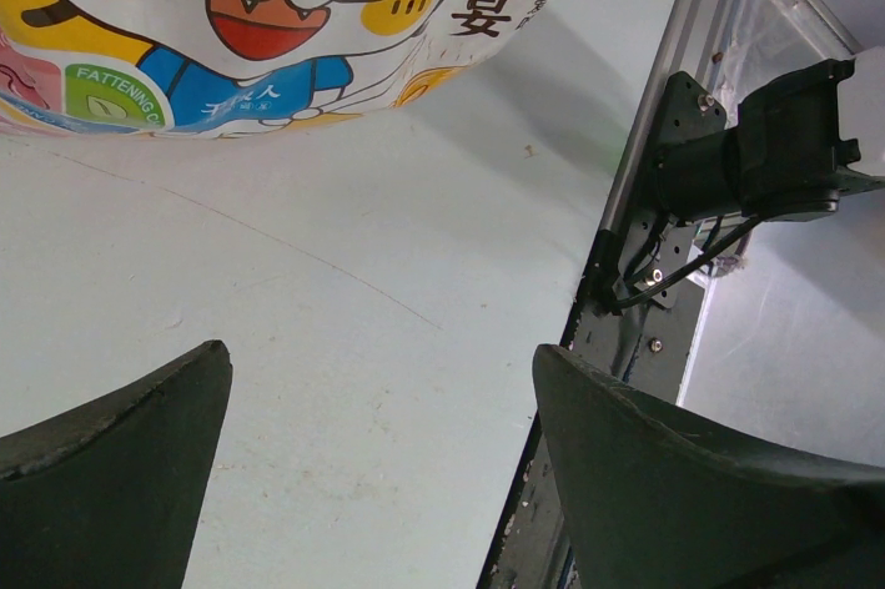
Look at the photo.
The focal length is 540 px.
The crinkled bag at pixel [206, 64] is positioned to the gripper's left.
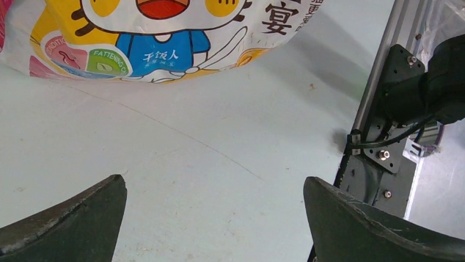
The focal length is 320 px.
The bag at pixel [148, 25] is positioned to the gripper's left.
